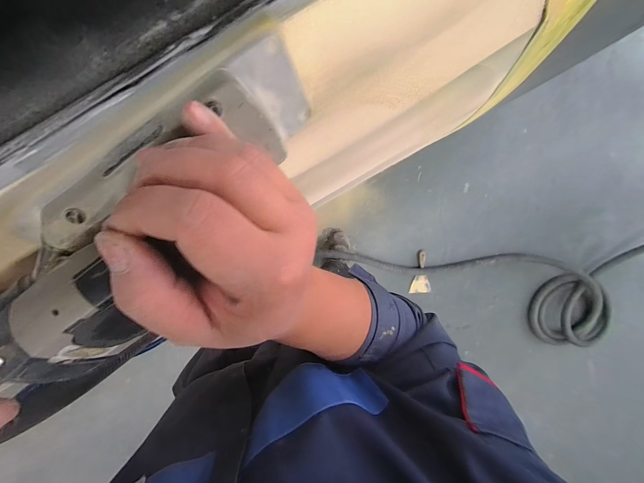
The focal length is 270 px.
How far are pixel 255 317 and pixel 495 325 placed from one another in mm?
1635

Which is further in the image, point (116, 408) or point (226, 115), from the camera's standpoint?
point (116, 408)

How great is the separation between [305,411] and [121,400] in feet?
5.450

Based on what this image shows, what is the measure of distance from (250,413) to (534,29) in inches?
17.26

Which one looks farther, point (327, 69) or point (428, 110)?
point (428, 110)

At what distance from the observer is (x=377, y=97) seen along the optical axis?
23.3cm

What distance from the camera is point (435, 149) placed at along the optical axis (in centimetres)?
125.9

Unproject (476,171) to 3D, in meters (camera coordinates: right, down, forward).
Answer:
(0.728, -0.329, 1.283)

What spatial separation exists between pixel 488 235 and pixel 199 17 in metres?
1.463

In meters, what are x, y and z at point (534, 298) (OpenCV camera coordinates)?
(1.065, 0.284, 1.361)

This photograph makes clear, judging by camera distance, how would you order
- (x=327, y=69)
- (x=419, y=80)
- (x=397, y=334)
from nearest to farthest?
(x=327, y=69) < (x=419, y=80) < (x=397, y=334)

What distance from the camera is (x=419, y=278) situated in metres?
1.337

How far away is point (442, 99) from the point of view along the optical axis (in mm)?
287

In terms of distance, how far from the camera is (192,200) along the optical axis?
3.83 inches

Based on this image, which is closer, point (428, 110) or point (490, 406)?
point (490, 406)

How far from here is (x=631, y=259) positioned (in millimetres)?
1313

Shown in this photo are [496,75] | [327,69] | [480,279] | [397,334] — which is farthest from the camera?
[480,279]

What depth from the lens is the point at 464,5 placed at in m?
0.202

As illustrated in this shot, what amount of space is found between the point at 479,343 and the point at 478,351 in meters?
0.043

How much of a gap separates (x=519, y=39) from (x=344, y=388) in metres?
0.356

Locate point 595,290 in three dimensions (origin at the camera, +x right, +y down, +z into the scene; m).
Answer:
(1.256, 0.225, 1.249)

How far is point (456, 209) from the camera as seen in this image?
131.9cm

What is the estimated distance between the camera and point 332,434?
0.187 m
